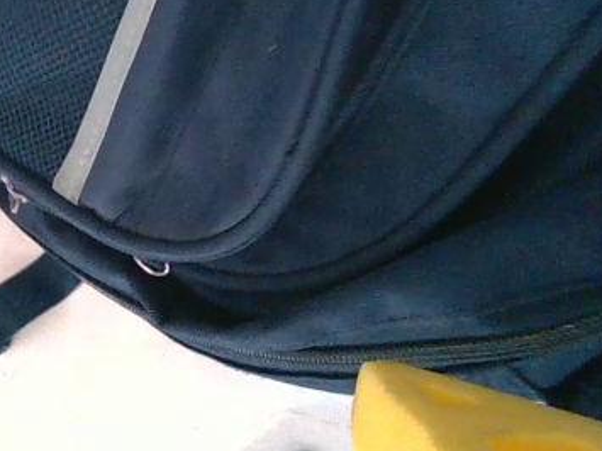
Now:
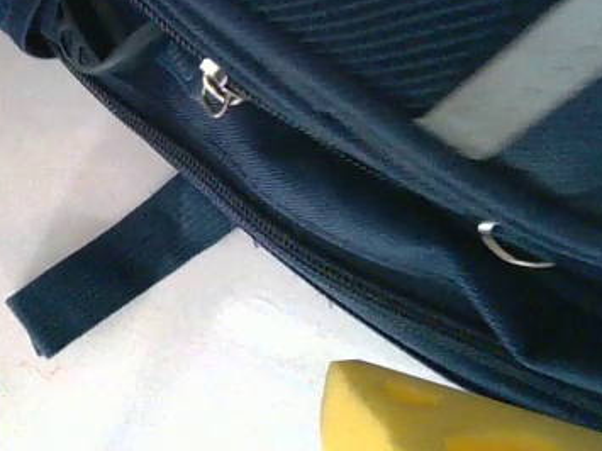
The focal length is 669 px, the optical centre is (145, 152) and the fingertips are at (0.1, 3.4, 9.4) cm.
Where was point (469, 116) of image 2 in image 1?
[67, 179]
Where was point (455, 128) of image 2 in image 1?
[64, 187]
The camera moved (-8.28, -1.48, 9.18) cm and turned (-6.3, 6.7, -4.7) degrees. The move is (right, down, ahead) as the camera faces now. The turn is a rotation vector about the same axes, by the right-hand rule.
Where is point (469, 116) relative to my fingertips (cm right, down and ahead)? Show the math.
Same point in image 1: (67, 179)
Lens distortion: small
Without the rotation = (67, 179) rotated by (6.3, -6.7, 4.7) degrees = (-13, 95)
Parallax in x = -13 - 469 = -482 px
Pixels from centre = -13 - 145 = -158 px
Depth = (focal length × move right - pixels from centre × move ahead) / parallax = (669 × (-8.28) - (-158) × 9.18) / (-482) = (-5539.32 - (-1450.44)) / (-482) = -4088.88 / (-482) = 8.5 cm
Right of the camera = (x - centre x) × depth / focal length = (469 - 145) × 8.5 / 669 = 4.1 cm
Down from the camera = (y - centre y) × depth / focal length = (116 - 152) × 8.5 / 669 = -0.5 cm
From the fingertips = (right, down, depth) - fingertips = (4.1, -0.5, 8.5) - (0.1, 3.4, 9.4) = (4.0, -3.9, -0.9) cm
Would the fingertips close on that exact spot? no
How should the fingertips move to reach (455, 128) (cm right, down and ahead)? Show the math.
Same point in image 1: (64, 187)
Lens distortion: small
Without the rotation = (64, 187) rotated by (6.3, -6.7, 4.7) degrees = (-17, 103)
Parallax in x = -17 - 455 = -472 px
Pixels from centre = -17 - 145 = -162 px
Depth = (focal length × move right - pixels from centre × move ahead) / parallax = (669 × (-8.28) - (-162) × 9.18) / (-472) = (-5539.32 - (-1487.16)) / (-472) = -4052.16 / (-472) = 8.6 cm
Right of the camera = (x - centre x) × depth / focal length = (455 - 145) × 8.6 / 669 = 4.0 cm
Down from the camera = (y - centre y) × depth / focal length = (128 - 152) × 8.6 / 669 = -0.3 cm
From the fingertips = (right, down, depth) - fingertips = (4.0, -0.3, 8.6) - (0.1, 3.4, 9.4) = (3.9, -3.7, -0.8) cm
Would the fingertips close on that exact spot? no
